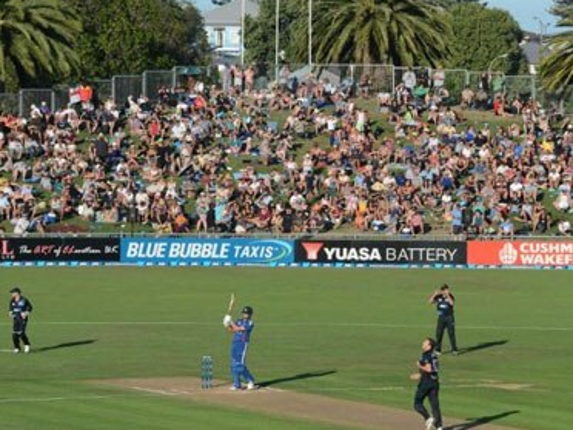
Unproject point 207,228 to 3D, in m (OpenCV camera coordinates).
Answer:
(-3.62, 0.63, 79.82)

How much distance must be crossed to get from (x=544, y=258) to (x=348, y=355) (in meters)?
28.3

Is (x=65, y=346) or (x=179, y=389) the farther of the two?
(x=65, y=346)

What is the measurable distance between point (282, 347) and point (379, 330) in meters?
5.53

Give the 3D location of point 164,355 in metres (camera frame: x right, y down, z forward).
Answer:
(-3.52, 4.03, 50.25)

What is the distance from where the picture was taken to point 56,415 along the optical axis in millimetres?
38678

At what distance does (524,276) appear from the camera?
243 ft

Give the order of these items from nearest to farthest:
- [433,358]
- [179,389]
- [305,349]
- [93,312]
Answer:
[433,358], [179,389], [305,349], [93,312]

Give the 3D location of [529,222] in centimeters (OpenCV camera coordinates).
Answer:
(1106, 35, 7951)

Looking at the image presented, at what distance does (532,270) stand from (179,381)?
113 feet

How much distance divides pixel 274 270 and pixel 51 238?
10003 millimetres

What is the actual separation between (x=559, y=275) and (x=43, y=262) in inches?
889

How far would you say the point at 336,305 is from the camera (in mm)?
64322

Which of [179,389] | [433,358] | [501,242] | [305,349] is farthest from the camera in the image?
[501,242]

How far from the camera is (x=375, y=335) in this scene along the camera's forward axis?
55548 millimetres

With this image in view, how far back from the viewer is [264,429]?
37032mm

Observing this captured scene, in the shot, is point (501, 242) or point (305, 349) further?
point (501, 242)

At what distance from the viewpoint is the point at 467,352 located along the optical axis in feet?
169

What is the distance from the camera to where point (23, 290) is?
225 feet

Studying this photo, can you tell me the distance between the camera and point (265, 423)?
37845 millimetres

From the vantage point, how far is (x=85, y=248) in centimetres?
7753

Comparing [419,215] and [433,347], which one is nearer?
[433,347]

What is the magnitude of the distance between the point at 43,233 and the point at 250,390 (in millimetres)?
36723
